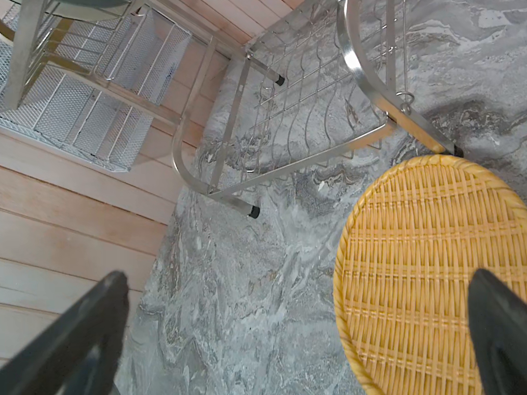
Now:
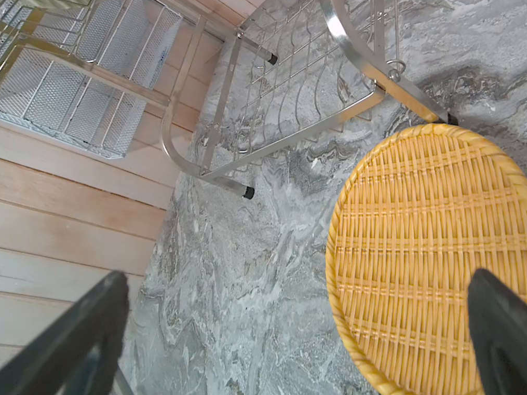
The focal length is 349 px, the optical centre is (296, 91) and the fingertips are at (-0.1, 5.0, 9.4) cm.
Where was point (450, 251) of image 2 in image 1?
[456, 279]
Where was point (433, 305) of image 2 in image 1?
[439, 332]
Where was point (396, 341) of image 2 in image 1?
[403, 366]
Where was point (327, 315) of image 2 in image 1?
[333, 338]
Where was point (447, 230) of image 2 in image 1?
[453, 259]
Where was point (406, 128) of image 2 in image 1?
[414, 157]
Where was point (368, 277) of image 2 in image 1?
[376, 302]
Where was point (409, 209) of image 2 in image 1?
[416, 237]
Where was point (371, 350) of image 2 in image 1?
[378, 374]
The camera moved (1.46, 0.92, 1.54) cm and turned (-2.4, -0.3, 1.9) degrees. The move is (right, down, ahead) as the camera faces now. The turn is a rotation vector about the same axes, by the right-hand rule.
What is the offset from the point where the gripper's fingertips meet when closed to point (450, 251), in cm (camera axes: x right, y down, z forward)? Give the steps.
In image 1: (456, 279)
Lens distortion: small
Corrected for the turn = (456, 279) rotated by (2.4, 0.3, -1.9) degrees = (461, 256)
Parallax in x = 461 - 450 = 11 px
Pixels from centre = 461 - 296 = 165 px
Depth = (focal length * move right - pixels from centre * move ahead) / parallax = (349 * 1.46 - 165 * 1.54) / 11 = (509.54 - 254.1) / 11 = 255.44 / 11 = 23.2 cm
Right of the camera: about 10.3 cm
Down from the camera: about 10.0 cm
Offset = (right, down, depth) - fingertips = (10.3, 10.0, 23.2) - (-0.1, 5.0, 9.4) = (10.4, 5.0, 13.8) cm
Would closing now pinch that exact spot? no
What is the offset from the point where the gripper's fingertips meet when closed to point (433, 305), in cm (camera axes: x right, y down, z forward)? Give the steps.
In image 1: (439, 332)
Lens distortion: small
Corrected for the turn = (439, 332) rotated by (2.4, 0.3, -1.9) degrees = (445, 307)
Parallax in x = 445 - 433 = 12 px
Pixels from centre = 445 - 296 = 149 px
Depth = (focal length * move right - pixels from centre * move ahead) / parallax = (349 * 1.46 - 149 * 1.54) / 12 = (509.54 - 229.46) / 12 = 280.08 / 12 = 23.3 cm
Right of the camera: about 9.3 cm
Down from the camera: about 13.4 cm
Offset = (right, down, depth) - fingertips = (9.3, 13.4, 23.3) - (-0.1, 5.0, 9.4) = (9.4, 8.4, 13.9) cm
Would closing now pinch that exact spot? no
